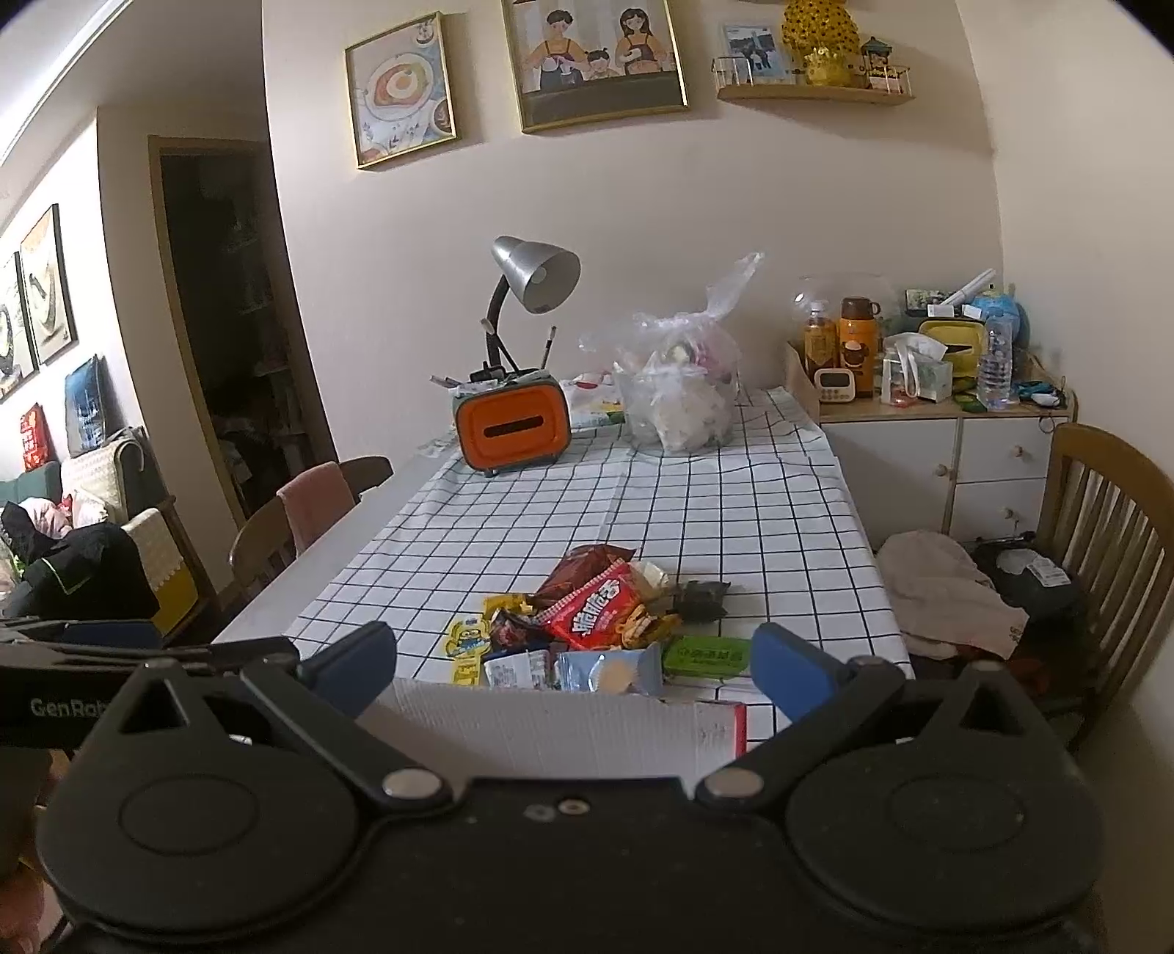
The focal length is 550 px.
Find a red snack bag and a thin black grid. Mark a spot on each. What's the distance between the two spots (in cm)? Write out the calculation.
Red snack bag: pixel (588, 617), depth ~ 48.2 cm
Thin black grid: pixel (776, 452), depth ~ 84.1 cm
Difference in the image plane ~ 36.1 cm
Depth difference = 84.1 - 48.2 = 35.9 cm
Total distance = sqrt(difference in the image plane**2 + depth difference**2) = sqrt(36.1**2 + 35.9**2) = 50.9 cm
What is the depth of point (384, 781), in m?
0.055
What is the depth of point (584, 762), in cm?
32.8
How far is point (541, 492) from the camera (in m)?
0.844
